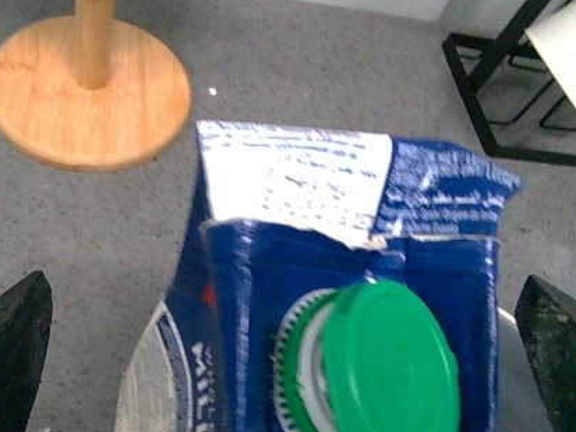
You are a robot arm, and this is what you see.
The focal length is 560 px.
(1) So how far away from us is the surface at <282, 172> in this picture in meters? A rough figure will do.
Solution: Approximately 0.10 m
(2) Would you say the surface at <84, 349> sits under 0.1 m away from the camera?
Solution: No
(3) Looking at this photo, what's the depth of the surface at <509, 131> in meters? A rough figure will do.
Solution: Approximately 0.46 m
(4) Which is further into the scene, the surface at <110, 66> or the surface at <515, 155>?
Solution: The surface at <515, 155>
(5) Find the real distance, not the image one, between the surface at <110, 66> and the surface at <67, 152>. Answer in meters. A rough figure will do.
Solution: Approximately 0.08 m
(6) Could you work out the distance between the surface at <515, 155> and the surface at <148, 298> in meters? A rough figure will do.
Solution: Approximately 0.30 m
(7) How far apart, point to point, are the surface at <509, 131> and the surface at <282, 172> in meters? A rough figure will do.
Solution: Approximately 0.41 m
